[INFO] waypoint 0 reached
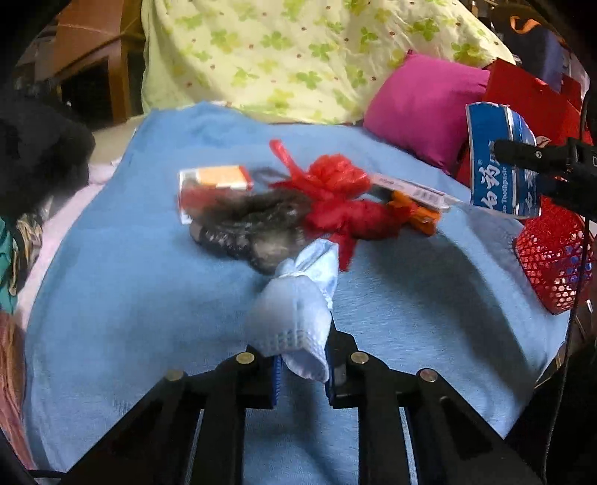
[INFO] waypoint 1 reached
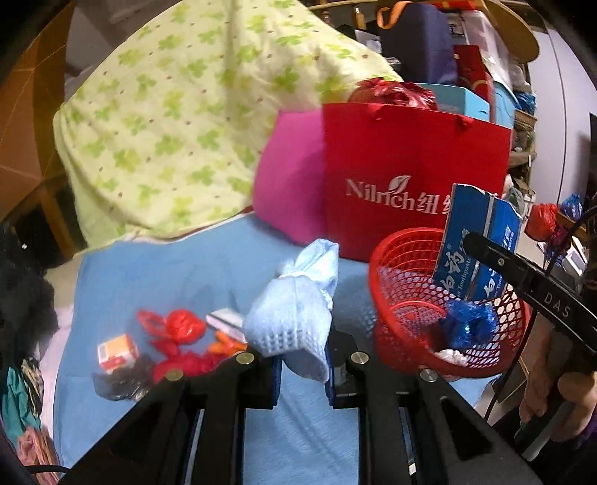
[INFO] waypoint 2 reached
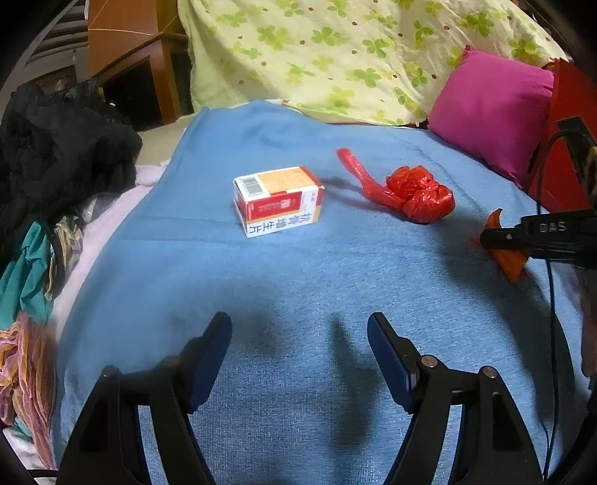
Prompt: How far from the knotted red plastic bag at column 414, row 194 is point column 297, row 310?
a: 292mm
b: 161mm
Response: b

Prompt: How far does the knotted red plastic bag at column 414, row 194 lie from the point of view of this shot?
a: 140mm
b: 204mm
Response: b

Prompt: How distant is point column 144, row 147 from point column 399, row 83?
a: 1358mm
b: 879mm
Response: b

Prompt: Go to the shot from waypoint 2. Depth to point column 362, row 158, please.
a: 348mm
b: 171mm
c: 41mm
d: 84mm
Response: a

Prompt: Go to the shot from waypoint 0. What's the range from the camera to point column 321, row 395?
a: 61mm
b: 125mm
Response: b

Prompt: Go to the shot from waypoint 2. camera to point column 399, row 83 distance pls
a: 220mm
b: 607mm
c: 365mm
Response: b

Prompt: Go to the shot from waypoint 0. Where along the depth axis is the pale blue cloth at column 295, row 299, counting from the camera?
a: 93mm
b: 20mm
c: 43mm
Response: a

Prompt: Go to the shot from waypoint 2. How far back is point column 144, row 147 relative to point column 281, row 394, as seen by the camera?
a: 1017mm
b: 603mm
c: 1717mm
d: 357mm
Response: d

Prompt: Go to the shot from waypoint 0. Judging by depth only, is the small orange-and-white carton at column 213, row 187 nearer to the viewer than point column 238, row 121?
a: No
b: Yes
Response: b

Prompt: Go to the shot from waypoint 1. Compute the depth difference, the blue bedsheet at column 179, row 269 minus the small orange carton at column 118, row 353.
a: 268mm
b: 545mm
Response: a

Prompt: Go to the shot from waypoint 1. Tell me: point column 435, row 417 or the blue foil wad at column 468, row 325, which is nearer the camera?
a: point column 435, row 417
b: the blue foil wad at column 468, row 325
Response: a

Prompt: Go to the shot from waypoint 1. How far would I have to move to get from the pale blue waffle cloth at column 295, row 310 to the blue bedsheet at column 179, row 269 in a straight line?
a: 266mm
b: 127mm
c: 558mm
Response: c

